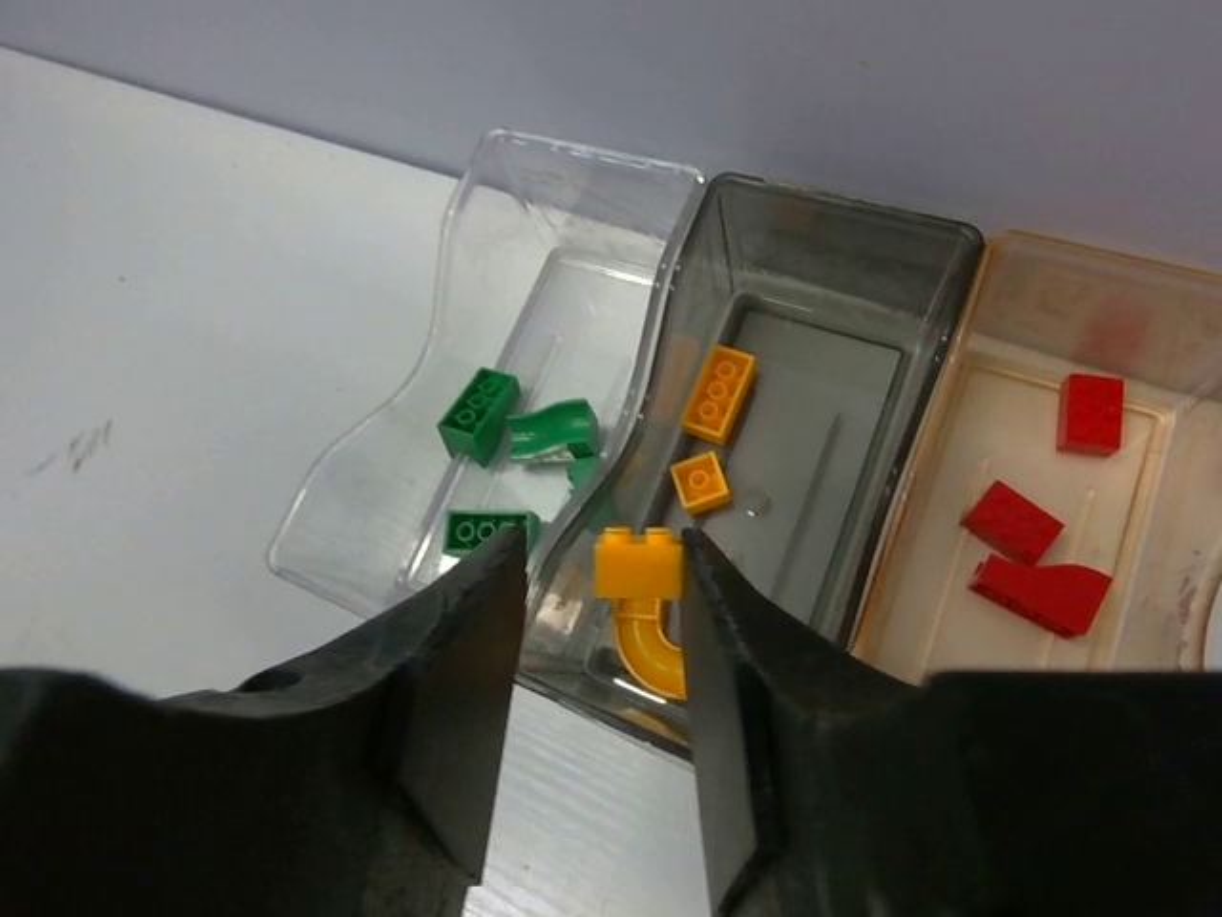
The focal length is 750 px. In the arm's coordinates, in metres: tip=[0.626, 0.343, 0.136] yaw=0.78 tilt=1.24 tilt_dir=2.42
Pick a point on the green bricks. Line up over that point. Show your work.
Green bricks: pixel (480, 411)
Spot straight below the gripper: (681, 624)
Gap right in the image ≈ -0.070 m
Gap up in the image ≈ 0.076 m
Image right, in the arm's axes = (cos(yaw), sin(yaw)) = (cos(0.78), sin(0.78)) = (0.711, 0.703)
Image up, in the arm's axes = (-sin(yaw), cos(yaw)) = (-0.703, 0.711)
Move = gap right * image right + gap up * image up = -0.070 * (0.711, 0.703) + 0.076 * (-0.703, 0.711) = (-0.103, 0.005) m
Target = tip + move = (0.626, 0.343) + (-0.103, 0.005) = (0.523, 0.348) m
Length of the move = sqrt((-0.103)^2 + 0.005^2) = 0.103 m
Lined up before moving (within 0.02 m)? 0.103 >= 0.02, so no
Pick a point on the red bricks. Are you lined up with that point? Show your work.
Red bricks: pixel (1012, 516)
Spot straight below the gripper: (681, 624)
Gap right in the image ≈ 0.105 m
Gap up in the image ≈ 0.030 m
Image right, in the arm's axes = (cos(yaw), sin(yaw)) = (cos(0.78), sin(0.78)) = (0.711, 0.703)
Image up, in the arm's axes = (-sin(yaw), cos(yaw)) = (-0.703, 0.711)
Move = gap right * image right + gap up * image up = 0.105 * (0.711, 0.703) + 0.030 * (-0.703, 0.711) = (0.054, 0.095) m
Target = tip + move = (0.626, 0.343) + (0.054, 0.095) = (0.680, 0.438) m
Length of the move = sqrt(0.054^2 + 0.095^2) = 0.109 m
Lined up (within 0.02 m)? 0.109 >= 0.02, so no
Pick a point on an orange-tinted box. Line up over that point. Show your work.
Orange-tinted box: pixel (1127, 279)
Spot straight below the gripper: (681, 624)
Gap right in the image ≈ 0.130 m
Gap up in the image ≈ 0.079 m
Image right, in the arm's axes = (cos(yaw), sin(yaw)) = (cos(0.78), sin(0.78)) = (0.711, 0.703)
Image up, in the arm's axes = (-sin(yaw), cos(yaw)) = (-0.703, 0.711)
Move = gap right * image right + gap up * image up = 0.130 * (0.711, 0.703) + 0.079 * (-0.703, 0.711) = (0.037, 0.148) m
Target = tip + move = (0.626, 0.343) + (0.037, 0.148) = (0.663, 0.491) m
Length of the move = sqrt(0.037^2 + 0.148^2) = 0.153 m
Lined up before moving (within 0.02 m)? 0.153 >= 0.02, so no
